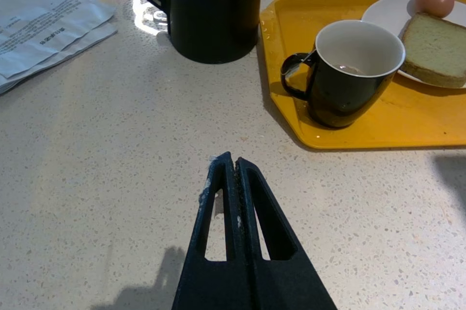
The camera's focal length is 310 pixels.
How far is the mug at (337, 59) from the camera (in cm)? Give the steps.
Actual span: about 9.3 cm
Edges: (316, 36), (375, 100)
Span in the image = sqrt((375 - 316)^2 + (100 - 36)^2) = 87 px
Depth = focal length * actual span / span in the image = 310 * 9.3 / 87 = 33.1 cm
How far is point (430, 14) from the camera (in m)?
0.458
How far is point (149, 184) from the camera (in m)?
0.354
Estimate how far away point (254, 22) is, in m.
0.435
